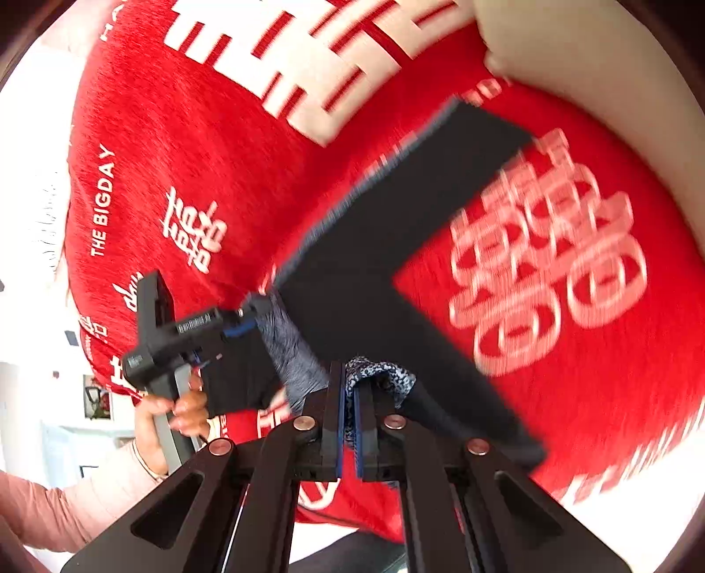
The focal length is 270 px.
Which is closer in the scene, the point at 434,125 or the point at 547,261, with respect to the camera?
the point at 547,261

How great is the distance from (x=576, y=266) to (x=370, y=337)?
0.212m

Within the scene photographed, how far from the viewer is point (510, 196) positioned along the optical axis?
0.199m

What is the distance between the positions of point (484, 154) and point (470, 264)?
0.119 metres

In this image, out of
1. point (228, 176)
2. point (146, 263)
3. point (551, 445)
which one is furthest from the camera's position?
point (146, 263)

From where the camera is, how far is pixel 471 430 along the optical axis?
190 mm

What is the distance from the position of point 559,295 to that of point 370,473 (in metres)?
0.188

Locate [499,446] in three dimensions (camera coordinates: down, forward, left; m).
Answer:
(0.119, 0.169, -0.124)

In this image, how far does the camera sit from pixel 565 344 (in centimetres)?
15.0

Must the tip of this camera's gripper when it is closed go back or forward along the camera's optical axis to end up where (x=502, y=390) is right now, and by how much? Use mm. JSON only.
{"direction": "forward", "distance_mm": 51}

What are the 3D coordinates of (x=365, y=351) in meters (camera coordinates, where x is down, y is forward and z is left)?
(0.056, 0.286, -0.021)

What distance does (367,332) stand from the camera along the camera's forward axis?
0.952 ft

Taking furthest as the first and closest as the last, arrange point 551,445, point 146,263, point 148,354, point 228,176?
point 146,263 → point 228,176 → point 148,354 → point 551,445

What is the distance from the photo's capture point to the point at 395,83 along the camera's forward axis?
270mm

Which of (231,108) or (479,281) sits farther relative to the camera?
(231,108)

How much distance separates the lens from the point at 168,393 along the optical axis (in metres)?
0.208

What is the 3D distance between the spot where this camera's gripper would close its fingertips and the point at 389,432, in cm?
5.5

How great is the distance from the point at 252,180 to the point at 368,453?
0.406m

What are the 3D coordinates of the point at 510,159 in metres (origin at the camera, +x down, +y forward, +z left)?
(-0.133, 0.200, -0.157)

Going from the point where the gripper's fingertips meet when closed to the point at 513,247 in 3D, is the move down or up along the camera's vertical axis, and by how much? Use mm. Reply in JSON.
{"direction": "up", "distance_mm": 79}

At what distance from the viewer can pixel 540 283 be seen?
0.172 metres

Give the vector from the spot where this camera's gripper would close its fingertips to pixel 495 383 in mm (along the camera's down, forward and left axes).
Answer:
(31, 57, -118)

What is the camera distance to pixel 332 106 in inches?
11.59

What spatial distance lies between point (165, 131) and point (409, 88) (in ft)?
1.203

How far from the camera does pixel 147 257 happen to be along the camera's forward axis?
49.0 centimetres

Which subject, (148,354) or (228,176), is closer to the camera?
(148,354)

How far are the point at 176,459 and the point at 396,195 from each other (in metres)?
0.366
